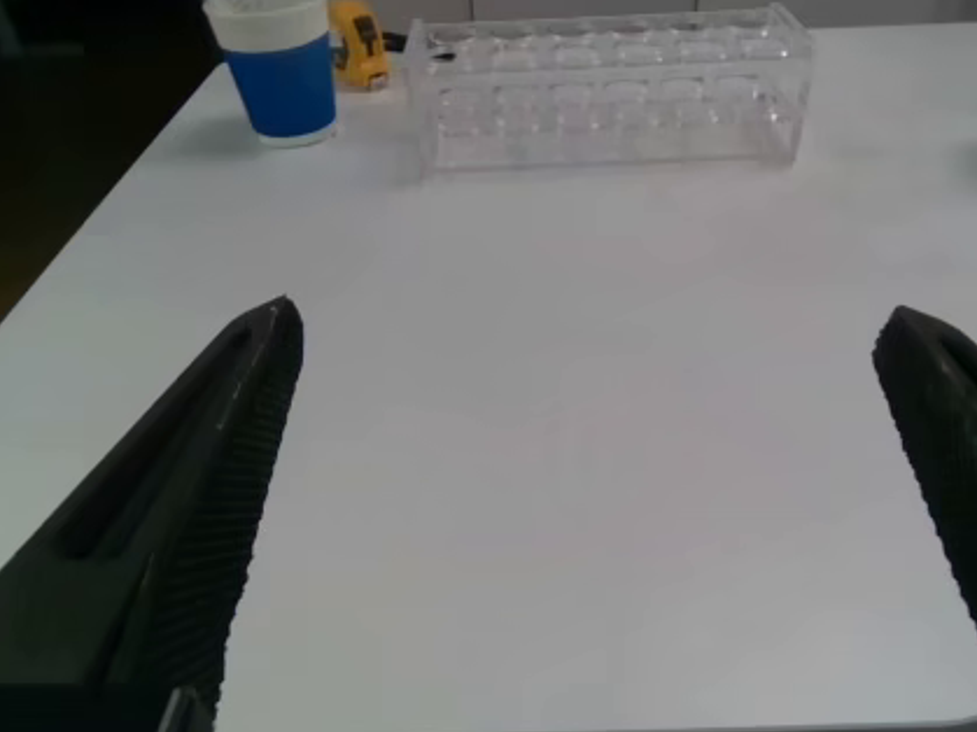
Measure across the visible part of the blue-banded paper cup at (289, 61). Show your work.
Real size ≈ 6.4 cm
Edge pixels: (228, 66), (330, 59)
Size in pixels = √((330 − 228)² + (66 − 59)²) = 102 px
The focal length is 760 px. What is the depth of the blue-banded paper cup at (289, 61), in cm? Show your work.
Depth = focal length × real size / size in pixels = 760 × 6.4 / 102 = 47.7 cm
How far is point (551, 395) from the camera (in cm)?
31.8
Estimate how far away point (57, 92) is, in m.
2.627
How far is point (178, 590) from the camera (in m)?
0.076
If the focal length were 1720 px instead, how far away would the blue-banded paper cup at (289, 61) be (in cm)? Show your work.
Depth = focal length × real size / size in pixels = 1720 × 6.4 / 102 = 107.9 cm
